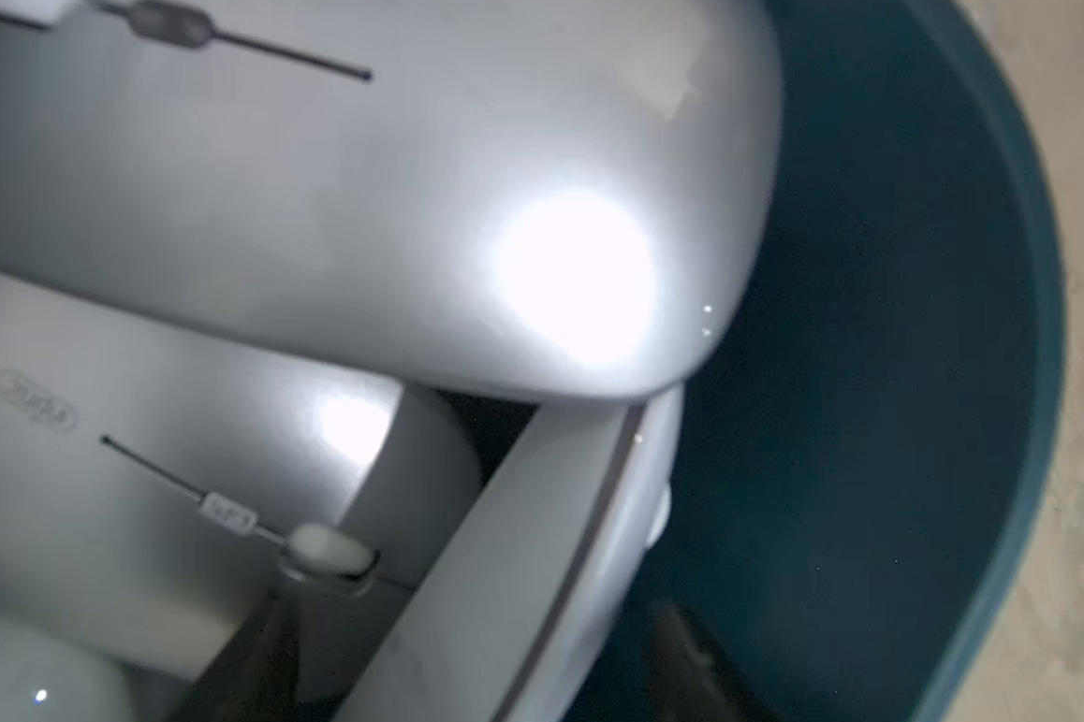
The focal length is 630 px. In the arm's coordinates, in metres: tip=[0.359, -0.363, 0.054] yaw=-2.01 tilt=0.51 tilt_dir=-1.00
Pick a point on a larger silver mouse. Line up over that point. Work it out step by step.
Larger silver mouse: at (290, 104)
Where the gripper would land: (434, 542)
Error right in the image ≈ -0.026 m
Error up in the image ≈ 0.069 m
Image right, in the arm's axes = (cos(yaw), sin(yaw)) = (cos(-2.01), sin(-2.01)) = (-0.425, -0.905)
Image up, in the arm's axes = (-sin(yaw), cos(yaw)) = (0.905, -0.425)
Move = error right * image right + error up * image up = -0.026 * (-0.425, -0.905) + 0.069 * (0.905, -0.425) = (0.073, -0.006) m
Target = tip + move = (0.359, -0.363) + (0.073, -0.006) = (0.432, -0.369) m
Distance to move = sqrt(0.073^2 + (-0.006)^2) = 0.073 m
Lined up to begin with (within 0.02 m)? 0.073 >= 0.02, so no
